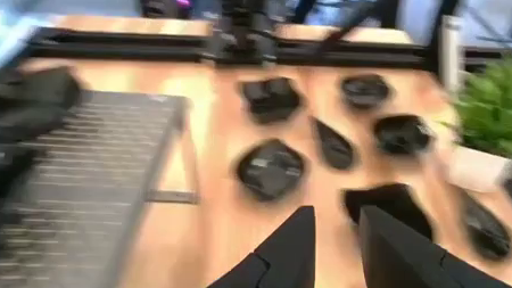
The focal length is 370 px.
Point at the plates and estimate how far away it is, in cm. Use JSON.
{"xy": [271, 166], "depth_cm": 44.4}
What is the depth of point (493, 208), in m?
0.450
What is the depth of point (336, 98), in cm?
60.6
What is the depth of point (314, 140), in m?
0.523
